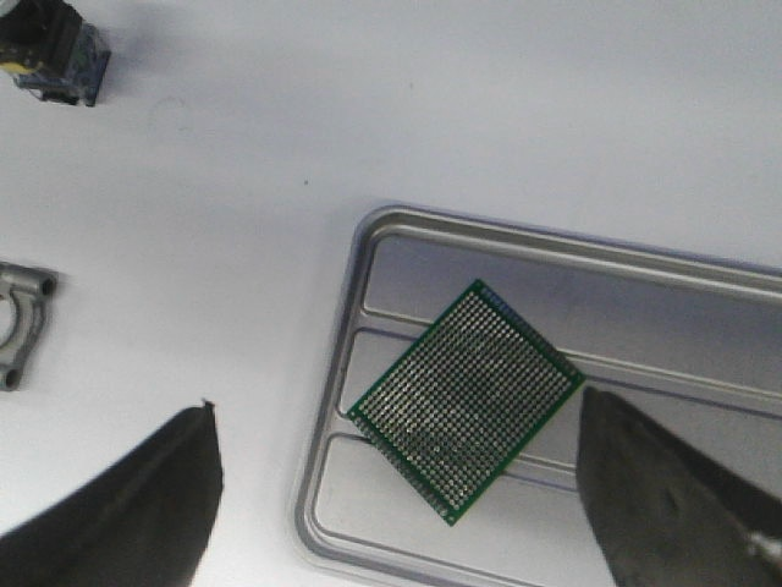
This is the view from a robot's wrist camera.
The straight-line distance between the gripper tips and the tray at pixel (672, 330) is 16.7 cm.
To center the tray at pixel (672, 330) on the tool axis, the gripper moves 11.2 cm right and 3.3 cm down.
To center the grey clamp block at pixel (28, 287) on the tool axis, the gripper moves 15.6 cm left and 2.3 cm down.
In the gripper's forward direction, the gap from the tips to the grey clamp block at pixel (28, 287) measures 14.4 cm.
